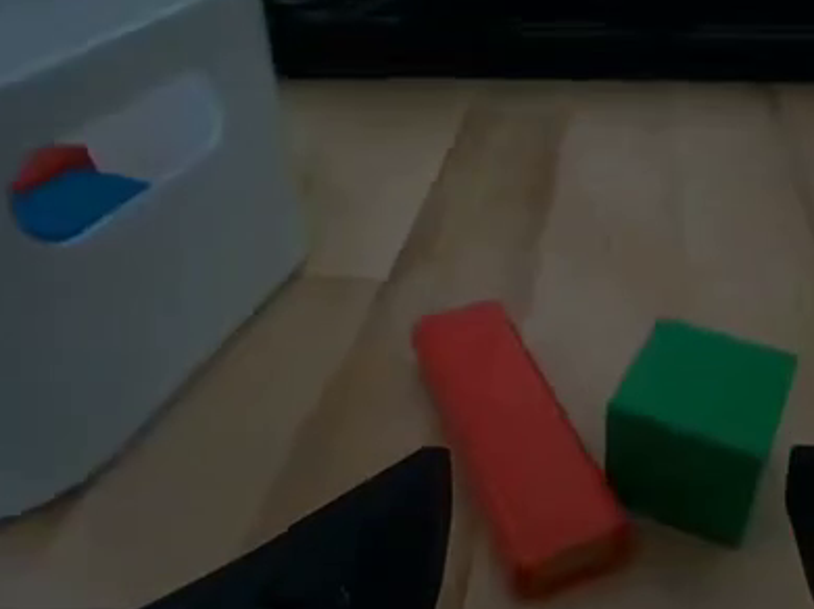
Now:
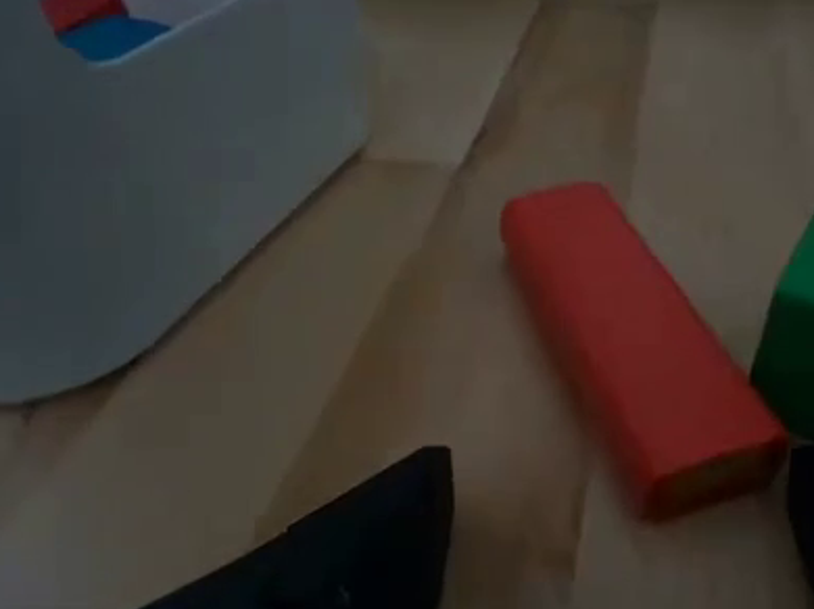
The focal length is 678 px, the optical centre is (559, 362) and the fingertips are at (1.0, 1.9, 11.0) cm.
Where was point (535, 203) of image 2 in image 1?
[440, 322]
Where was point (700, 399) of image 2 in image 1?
[560, 497]
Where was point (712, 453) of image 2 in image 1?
[568, 545]
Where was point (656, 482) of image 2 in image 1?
[523, 572]
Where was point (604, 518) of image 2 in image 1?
[487, 601]
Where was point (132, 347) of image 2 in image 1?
[87, 466]
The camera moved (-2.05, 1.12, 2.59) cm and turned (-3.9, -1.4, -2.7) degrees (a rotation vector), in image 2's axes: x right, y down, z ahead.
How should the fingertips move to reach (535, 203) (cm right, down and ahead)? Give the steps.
Same point in image 1: (440, 322)
Lens distortion: small
Corrected for the turn = (440, 322) rotated by (3.9, 1.4, 2.7) degrees = (459, 270)
Parallax in x = 459 - 535 = -76 px
Pixels from centre = 459 - 559 = -100 px
Depth = (focal length · move right - pixels from centre · move ahead) / parallax = (678 · (-2.05) - (-100) · 2.59) / (-76) = (-1389.9 - (-259)) / (-76) = -1130.9 / (-76) = 14.9 cm
Right of the camera = (x - centre x) · depth / focal length = (535 - 559) · 14.9 / 678 = -0.5 cm
Down from the camera = (y - centre y) · depth / focal length = (203 - 362) · 14.9 / 678 = -3.5 cm
Offset = (right, down, depth) - fingertips = (-0.5, -3.5, 14.9) - (1.0, 1.9, 11.0) = (-1.5, -5.4, 3.9) cm
Would closing now pinch that exact spot? no
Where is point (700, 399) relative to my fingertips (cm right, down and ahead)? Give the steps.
Same point in image 1: (560, 497)
Lens distortion: small
Corrected for the turn = (560, 497) rotated by (3.9, 1.4, 2.7) degrees = (571, 450)
Parallax in x = 571 - 700 = -129 px
Pixels from centre = 571 - 559 = 12 px
Depth = (focal length · move right - pixels from centre · move ahead) / parallax = (678 · (-2.05) - 12 · 2.59) / (-129) = (-1389.9 - 31.08) / (-129) = -1420.98 / (-129) = 11.0 cm
Right of the camera = (x - centre x) · depth / focal length = (700 - 559) · 11.0 / 678 = 2.3 cm
Down from the camera = (y - centre y) · depth / focal length = (399 - 362) · 11.0 / 678 = 0.6 cm
Offset = (right, down, depth) - fingertips = (2.3, 0.6, 11.0) - (1.0, 1.9, 11.0) = (1.3, -1.3, 0.0) cm
Would closing now pinch that exact spot? maybe
